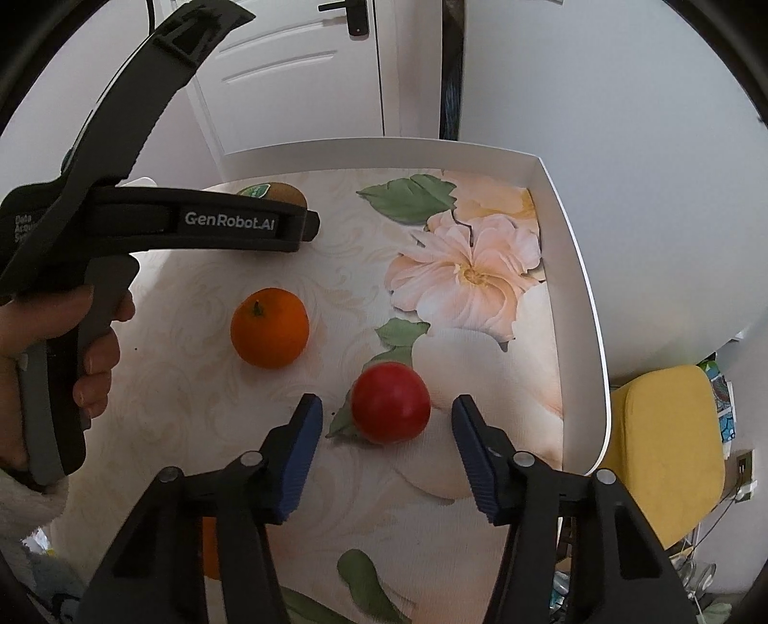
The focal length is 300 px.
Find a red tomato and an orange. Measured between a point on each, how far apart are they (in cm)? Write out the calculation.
Red tomato: at (390, 397), depth ≈ 10.3 cm
Orange: at (270, 323), depth ≈ 12.0 cm
Offset in the image plane ≈ 5.8 cm
Depth offset = 12.0 - 10.3 = 1.7 cm
Distance = √(offset in the image plane² + depth offset²) = √(5.8² + 1.7²) = 6.0 cm
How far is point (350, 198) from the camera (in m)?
0.20
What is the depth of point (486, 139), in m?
0.23
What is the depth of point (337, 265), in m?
0.17
